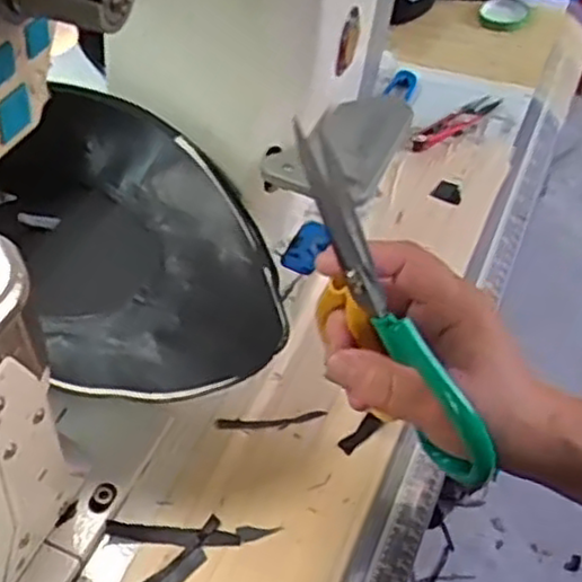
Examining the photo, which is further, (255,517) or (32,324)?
(255,517)

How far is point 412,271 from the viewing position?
1.148 feet

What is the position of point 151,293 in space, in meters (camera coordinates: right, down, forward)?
(-0.076, 0.002, 0.437)

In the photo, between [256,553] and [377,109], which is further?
[377,109]

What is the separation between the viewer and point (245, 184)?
525 mm

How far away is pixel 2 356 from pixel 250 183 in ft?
0.834

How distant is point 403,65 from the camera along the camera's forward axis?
71.6cm

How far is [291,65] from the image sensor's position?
0.478m

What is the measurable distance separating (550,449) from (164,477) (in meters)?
0.212

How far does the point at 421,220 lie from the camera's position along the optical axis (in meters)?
0.599

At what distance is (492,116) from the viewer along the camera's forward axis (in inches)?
26.04

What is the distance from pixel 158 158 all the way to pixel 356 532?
0.238 metres

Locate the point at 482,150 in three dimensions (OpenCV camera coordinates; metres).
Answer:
(0.150, -0.110, 0.634)

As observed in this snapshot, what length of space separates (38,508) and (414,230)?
0.334 metres

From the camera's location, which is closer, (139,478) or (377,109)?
(139,478)

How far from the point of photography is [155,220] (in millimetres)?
462

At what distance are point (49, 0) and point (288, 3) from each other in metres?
0.259

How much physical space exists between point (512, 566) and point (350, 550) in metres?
0.796

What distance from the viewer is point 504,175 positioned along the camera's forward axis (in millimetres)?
618

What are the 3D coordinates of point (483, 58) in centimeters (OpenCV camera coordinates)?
(17.5, -21.2, 74.1)

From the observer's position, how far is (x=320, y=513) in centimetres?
43.6

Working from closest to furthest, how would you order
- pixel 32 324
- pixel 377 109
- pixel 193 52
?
pixel 32 324 < pixel 193 52 < pixel 377 109

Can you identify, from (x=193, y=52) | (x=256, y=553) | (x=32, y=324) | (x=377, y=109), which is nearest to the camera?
(x=32, y=324)
